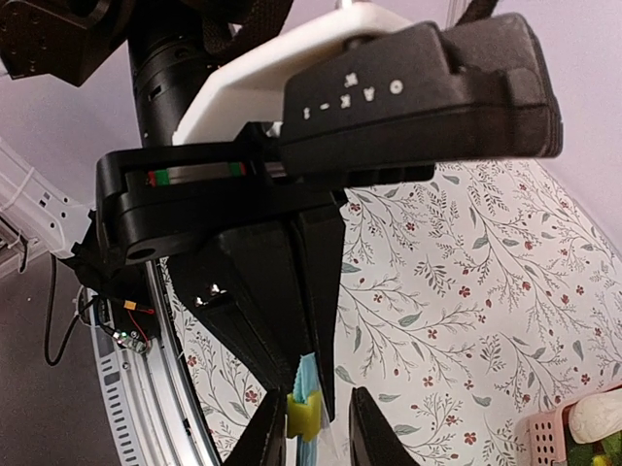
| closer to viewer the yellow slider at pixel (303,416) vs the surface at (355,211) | The yellow slider at pixel (303,416). |
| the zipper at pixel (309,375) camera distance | 9 cm. |
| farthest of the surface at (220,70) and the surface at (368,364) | The surface at (368,364). |
